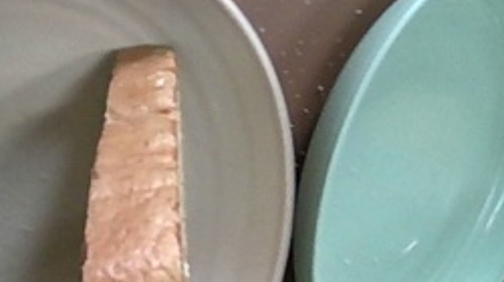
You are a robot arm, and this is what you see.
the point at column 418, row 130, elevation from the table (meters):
0.000
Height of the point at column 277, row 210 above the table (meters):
0.018
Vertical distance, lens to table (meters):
0.180
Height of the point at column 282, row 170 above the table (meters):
0.018
